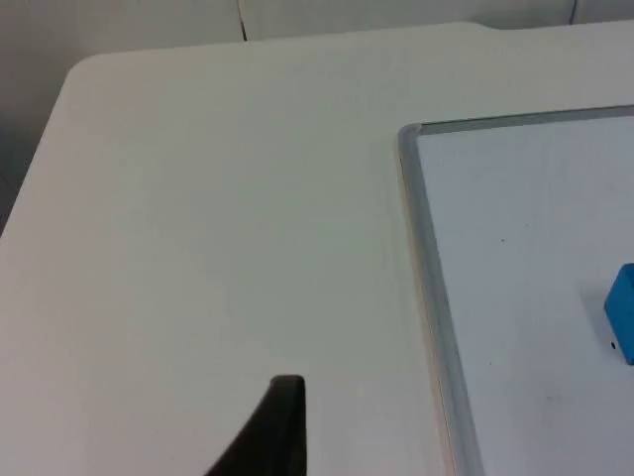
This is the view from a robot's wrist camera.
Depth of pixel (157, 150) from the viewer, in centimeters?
61.1
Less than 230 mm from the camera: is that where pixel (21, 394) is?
no
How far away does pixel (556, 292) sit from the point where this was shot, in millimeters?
460
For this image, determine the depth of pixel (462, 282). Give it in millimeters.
473
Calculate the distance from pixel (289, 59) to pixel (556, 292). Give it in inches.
16.2
